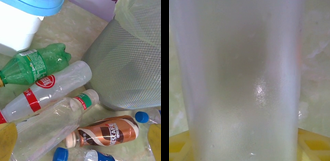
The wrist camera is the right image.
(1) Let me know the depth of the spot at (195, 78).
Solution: 0.057 meters
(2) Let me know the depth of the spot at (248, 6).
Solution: 0.052 meters
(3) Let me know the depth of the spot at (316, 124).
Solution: 0.146 meters
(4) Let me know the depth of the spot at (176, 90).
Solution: 0.143 meters
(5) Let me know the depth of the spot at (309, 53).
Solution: 0.136 meters
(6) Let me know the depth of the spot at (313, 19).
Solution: 0.132 meters
